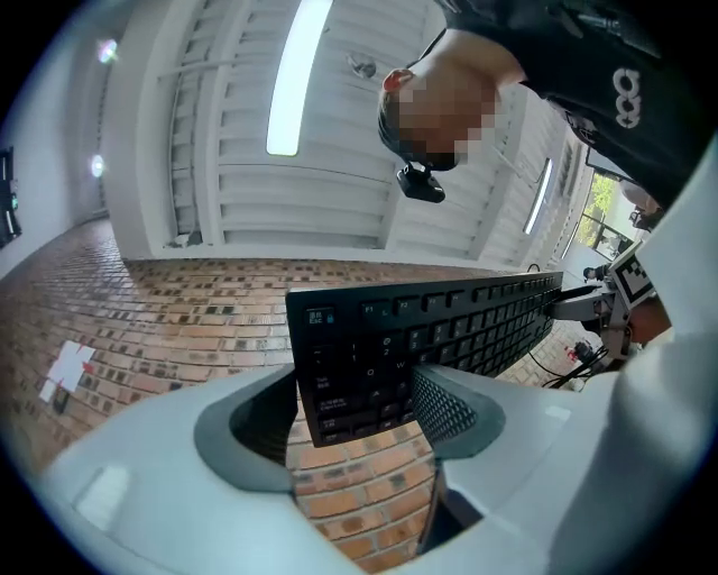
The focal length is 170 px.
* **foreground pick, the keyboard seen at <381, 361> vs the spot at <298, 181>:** the keyboard seen at <381, 361>
